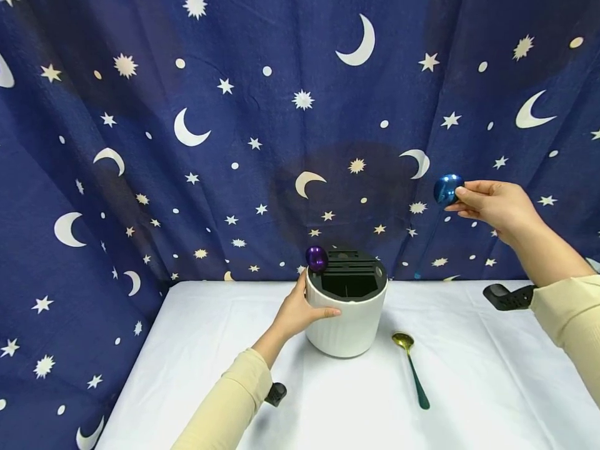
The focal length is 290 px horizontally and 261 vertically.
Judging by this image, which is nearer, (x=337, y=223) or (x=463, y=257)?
(x=337, y=223)

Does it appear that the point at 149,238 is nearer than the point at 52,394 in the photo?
No

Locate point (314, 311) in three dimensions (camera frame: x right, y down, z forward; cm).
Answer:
(2.4, 16.5, 50.5)

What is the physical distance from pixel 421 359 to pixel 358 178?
42.6 cm

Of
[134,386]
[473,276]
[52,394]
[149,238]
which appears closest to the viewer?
[52,394]

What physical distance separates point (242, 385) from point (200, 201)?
38.0 centimetres

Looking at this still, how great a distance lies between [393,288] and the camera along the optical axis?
2.543ft

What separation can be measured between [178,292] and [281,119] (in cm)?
57.1

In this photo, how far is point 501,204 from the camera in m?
0.38

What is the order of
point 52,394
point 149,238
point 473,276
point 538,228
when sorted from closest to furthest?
point 538,228 → point 52,394 → point 149,238 → point 473,276

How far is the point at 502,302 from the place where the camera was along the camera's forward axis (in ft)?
1.23

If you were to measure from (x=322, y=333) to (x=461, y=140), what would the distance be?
456mm

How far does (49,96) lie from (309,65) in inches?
16.63

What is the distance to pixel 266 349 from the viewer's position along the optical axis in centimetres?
44.7

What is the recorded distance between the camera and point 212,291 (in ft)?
2.54

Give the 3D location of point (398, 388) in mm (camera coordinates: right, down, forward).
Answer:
(183, 344, 570)

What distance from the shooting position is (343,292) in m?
0.56

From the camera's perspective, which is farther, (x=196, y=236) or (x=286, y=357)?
(x=196, y=236)

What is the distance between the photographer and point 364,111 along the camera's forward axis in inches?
19.51

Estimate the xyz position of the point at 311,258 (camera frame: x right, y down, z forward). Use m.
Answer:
(0.021, 0.068, 0.544)

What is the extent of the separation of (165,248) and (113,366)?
302 millimetres

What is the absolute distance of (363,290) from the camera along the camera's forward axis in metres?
0.57

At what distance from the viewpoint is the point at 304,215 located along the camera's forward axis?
62.5cm
